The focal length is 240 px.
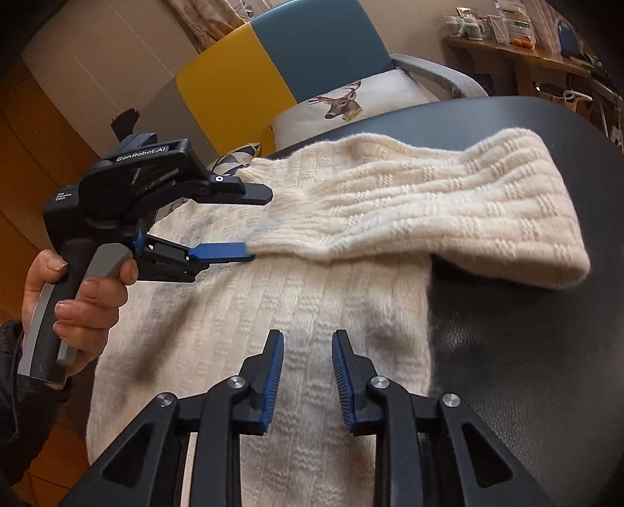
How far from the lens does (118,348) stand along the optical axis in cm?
23.9

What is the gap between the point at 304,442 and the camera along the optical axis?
0.101 metres

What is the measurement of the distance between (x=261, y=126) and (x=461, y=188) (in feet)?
2.738

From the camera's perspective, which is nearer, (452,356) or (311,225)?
(452,356)

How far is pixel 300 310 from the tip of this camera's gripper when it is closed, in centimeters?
2.5

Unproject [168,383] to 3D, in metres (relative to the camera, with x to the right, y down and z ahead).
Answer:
(-0.120, 0.097, 0.166)

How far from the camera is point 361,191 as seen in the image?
18.4 centimetres

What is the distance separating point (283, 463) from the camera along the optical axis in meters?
0.097

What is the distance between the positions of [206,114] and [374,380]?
100.9 centimetres

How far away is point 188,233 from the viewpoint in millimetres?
305

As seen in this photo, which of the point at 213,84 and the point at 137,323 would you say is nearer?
the point at 137,323

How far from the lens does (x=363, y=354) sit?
0.117 meters

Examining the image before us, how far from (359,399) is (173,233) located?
1.183ft

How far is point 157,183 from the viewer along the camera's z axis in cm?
12.8

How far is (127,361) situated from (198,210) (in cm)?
23.6

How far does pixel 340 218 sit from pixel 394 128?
18.2 cm

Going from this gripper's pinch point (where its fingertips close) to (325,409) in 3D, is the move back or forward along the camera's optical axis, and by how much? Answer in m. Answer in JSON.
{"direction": "back", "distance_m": 0.022}

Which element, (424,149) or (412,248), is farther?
(424,149)

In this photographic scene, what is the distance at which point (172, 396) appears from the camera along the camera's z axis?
0.066 metres

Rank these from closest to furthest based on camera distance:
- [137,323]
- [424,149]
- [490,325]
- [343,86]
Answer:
[490,325]
[424,149]
[137,323]
[343,86]

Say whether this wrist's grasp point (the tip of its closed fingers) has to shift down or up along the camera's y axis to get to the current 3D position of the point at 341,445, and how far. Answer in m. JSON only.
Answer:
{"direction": "down", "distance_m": 0.048}

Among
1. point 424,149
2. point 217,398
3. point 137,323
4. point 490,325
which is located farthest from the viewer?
point 137,323

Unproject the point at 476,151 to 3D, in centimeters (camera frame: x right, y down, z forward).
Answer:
(12.7, -8.9, 13.0)

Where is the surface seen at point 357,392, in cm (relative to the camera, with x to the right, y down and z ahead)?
(1.7, 4.2, 7.4)

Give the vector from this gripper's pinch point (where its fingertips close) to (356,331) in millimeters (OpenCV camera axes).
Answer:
(25, -4, -4)

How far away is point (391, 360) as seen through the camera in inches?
4.21

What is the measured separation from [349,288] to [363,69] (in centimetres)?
81.6
